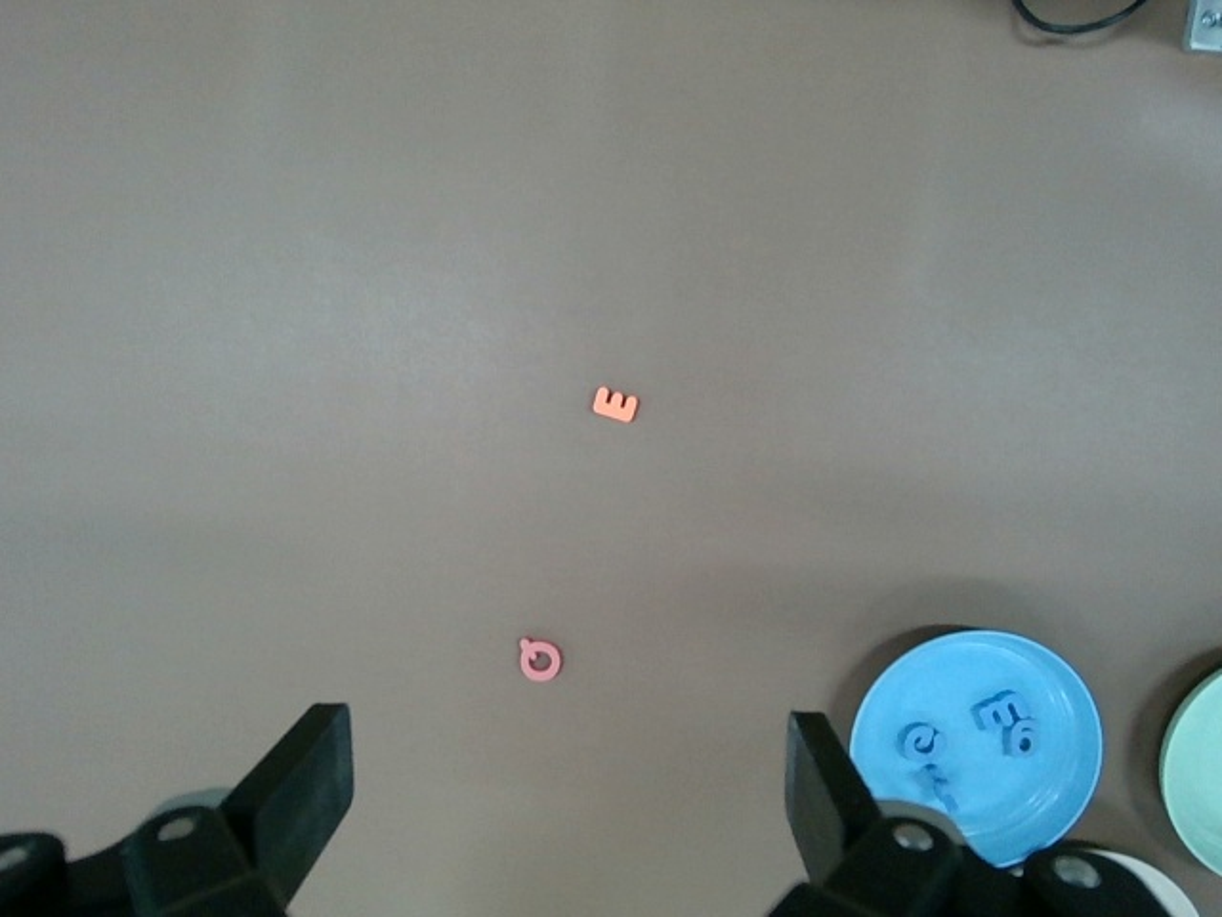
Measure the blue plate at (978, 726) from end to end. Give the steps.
Actual size: about 19.0 cm
Endpoints: (881, 677), (1091, 797)
Size in pixels = sqrt((1091 - 881)^2 + (797 - 677)^2) = 242 px
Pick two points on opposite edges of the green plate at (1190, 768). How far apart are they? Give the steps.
Actual size: about 12.7 cm
Endpoints: (1191, 692), (1191, 853)
Size in pixels = 853 - 692 = 161 px
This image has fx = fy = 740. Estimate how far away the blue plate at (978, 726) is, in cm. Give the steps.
Distance from the camera = focal length * actual size / size in pixels = 740 * 19.0 / 242 = 58.1 cm
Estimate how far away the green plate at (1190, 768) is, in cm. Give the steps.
Distance from the camera = focal length * actual size / size in pixels = 740 * 12.7 / 161 = 58.4 cm
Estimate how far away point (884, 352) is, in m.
0.577
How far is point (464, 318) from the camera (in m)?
0.582
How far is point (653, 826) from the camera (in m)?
0.614
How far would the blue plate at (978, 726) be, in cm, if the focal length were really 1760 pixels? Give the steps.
Distance from the camera = focal length * actual size / size in pixels = 1760 * 19.0 / 242 = 138.2 cm
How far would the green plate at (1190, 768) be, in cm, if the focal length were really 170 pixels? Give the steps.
Distance from the camera = focal length * actual size / size in pixels = 170 * 12.7 / 161 = 13.4 cm
